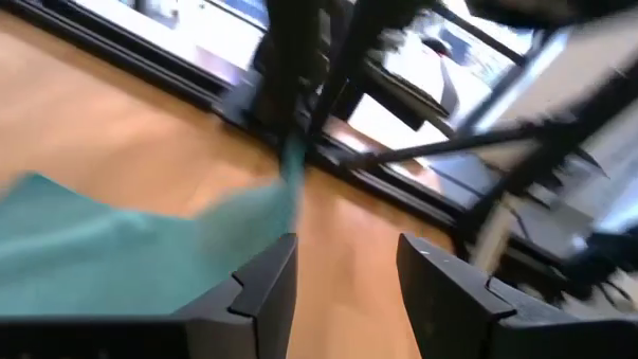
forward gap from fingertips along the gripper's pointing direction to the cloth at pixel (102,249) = 15.9 cm
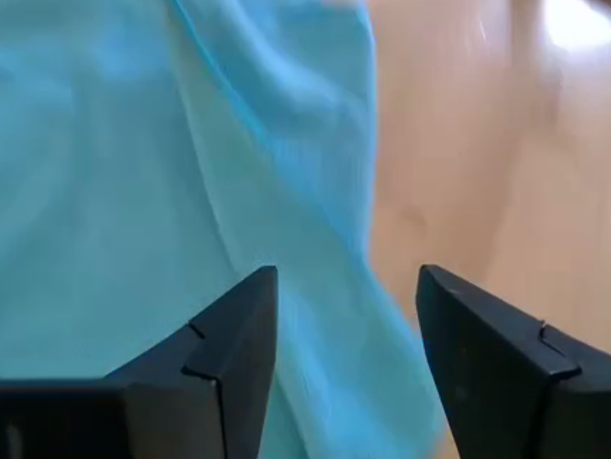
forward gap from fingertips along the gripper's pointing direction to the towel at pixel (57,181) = 11.9 cm
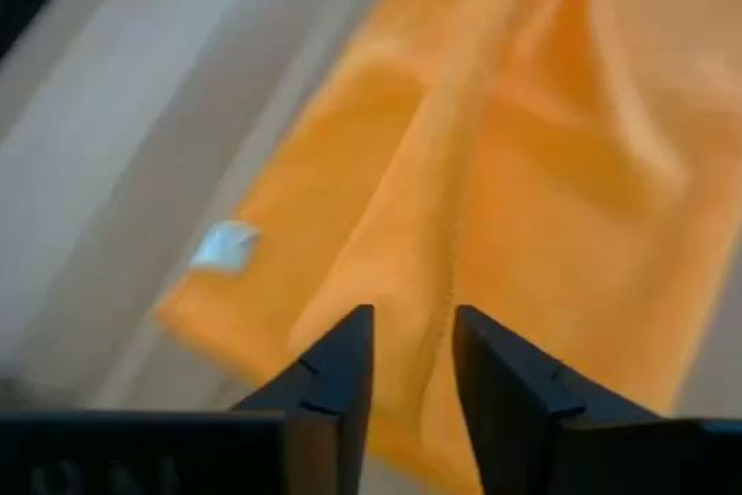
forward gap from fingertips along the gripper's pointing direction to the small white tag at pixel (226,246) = 8.1 cm
